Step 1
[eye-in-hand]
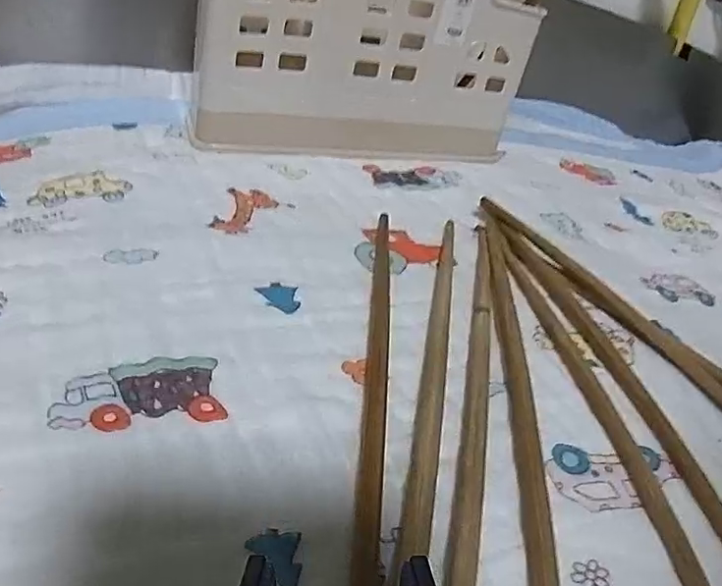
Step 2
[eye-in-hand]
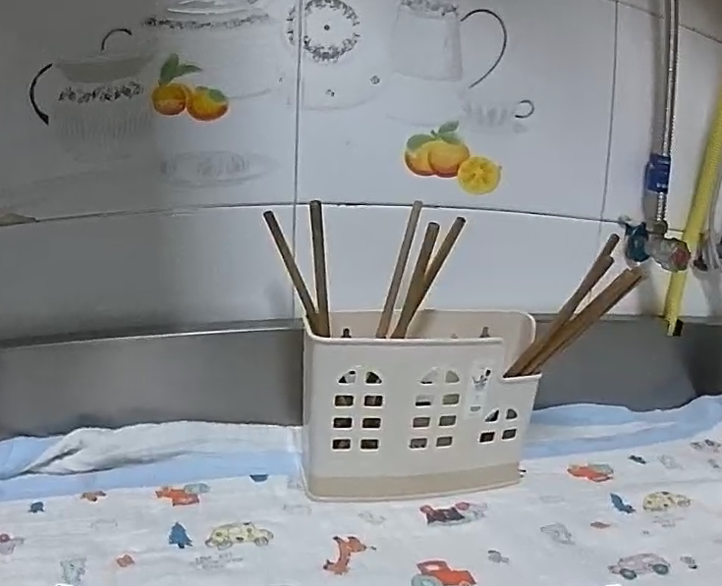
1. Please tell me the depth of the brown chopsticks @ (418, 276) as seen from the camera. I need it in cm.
It's roughly 47.0 cm from the lens.
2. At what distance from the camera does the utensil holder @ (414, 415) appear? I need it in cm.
Depth: 46.2 cm.
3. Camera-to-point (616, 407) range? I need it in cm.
It's 66.7 cm away.
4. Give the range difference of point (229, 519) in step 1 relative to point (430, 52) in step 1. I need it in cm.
Something like -17.3 cm.
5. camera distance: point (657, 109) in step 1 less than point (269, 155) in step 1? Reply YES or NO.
NO
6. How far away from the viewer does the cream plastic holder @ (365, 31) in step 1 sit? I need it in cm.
It's about 30.0 cm away.
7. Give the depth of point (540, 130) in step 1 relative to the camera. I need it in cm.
Looks like 46.9 cm.
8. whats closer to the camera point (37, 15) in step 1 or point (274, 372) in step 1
point (274, 372) in step 1
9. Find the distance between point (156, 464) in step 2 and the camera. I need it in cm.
49.5 cm.
